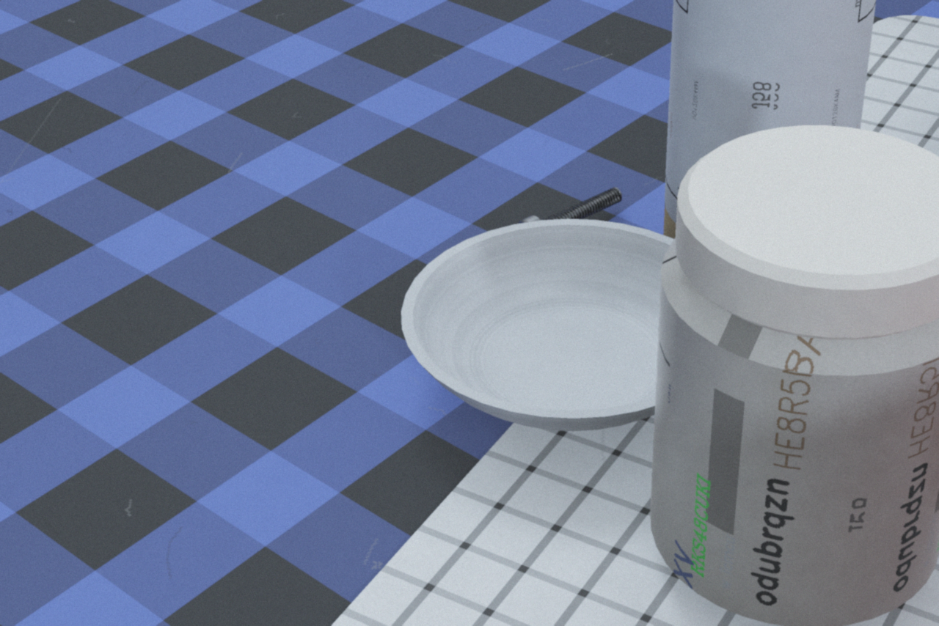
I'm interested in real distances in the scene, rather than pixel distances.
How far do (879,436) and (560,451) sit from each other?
10.6 centimetres

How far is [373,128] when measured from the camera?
1.810ft

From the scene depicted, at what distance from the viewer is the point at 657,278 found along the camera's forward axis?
454mm

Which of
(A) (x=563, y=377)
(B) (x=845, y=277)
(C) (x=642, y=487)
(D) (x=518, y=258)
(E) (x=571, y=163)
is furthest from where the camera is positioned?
(E) (x=571, y=163)

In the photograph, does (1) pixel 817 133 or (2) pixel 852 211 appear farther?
(1) pixel 817 133

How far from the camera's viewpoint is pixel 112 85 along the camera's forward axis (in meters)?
0.58

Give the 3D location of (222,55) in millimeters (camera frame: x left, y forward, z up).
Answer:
(88, 598, 92)

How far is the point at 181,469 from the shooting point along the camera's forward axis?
41.5cm

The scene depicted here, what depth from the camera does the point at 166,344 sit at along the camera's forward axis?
0.46 meters

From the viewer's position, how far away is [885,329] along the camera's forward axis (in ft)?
1.03

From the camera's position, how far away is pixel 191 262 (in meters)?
0.49

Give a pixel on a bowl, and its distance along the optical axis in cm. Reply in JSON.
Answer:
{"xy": [544, 322], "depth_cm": 45.2}

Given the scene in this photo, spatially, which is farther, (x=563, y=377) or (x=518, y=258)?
(x=518, y=258)

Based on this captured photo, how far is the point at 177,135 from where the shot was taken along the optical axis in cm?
55.2

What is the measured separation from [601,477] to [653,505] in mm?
31

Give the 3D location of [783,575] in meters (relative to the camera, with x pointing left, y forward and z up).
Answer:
(-0.065, 0.349, -0.055)

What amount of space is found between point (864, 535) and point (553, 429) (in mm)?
89

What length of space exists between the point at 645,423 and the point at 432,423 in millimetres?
54
